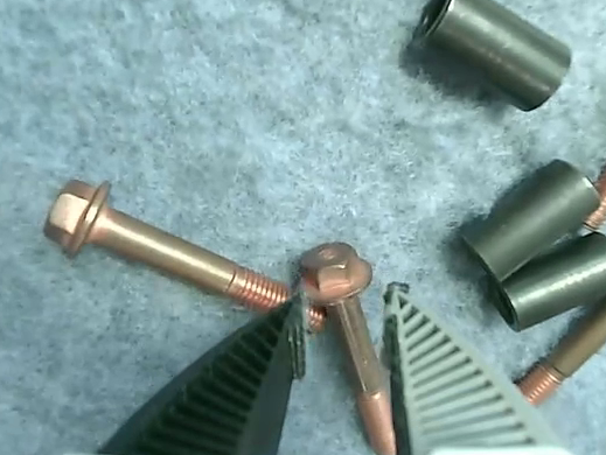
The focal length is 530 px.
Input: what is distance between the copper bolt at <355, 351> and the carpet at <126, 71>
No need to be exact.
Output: Roughly 9 centimeters in a straight line.
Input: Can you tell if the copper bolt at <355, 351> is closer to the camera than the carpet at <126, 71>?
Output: no
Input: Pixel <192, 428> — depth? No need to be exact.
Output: That's 9 centimeters.
